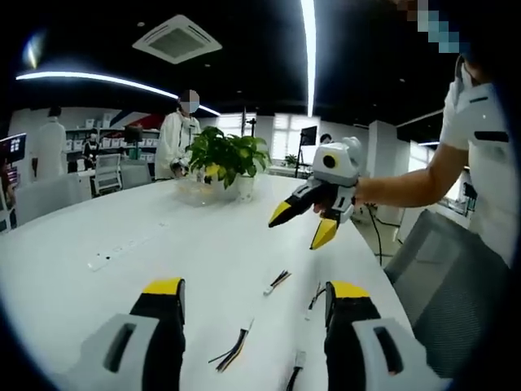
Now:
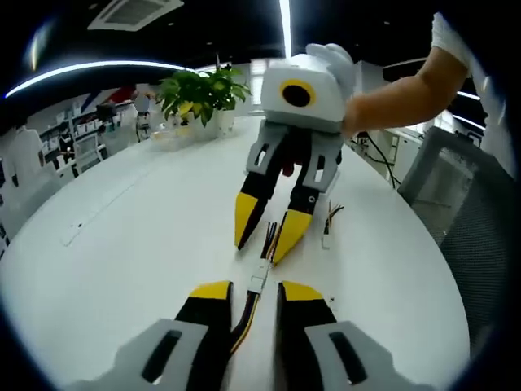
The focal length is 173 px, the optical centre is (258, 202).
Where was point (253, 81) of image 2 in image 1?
[275, 135]
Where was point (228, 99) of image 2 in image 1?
[250, 167]
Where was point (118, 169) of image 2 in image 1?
[142, 208]
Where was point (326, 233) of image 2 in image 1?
[310, 308]
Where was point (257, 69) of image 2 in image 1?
[280, 124]
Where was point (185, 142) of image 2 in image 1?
[207, 198]
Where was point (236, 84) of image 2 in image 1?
[259, 152]
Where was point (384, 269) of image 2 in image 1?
hidden
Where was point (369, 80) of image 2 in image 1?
[384, 140]
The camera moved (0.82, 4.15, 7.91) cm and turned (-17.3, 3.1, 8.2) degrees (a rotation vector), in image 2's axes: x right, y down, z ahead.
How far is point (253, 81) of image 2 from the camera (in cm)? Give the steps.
Match in image 1: (275, 135)
Lens distortion: too large to triangulate
Depth by eye ≈ 463.9 cm
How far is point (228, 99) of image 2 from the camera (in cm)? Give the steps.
Match in image 1: (250, 167)
Lens distortion: too large to triangulate
Depth by eye ≈ 58.0 cm
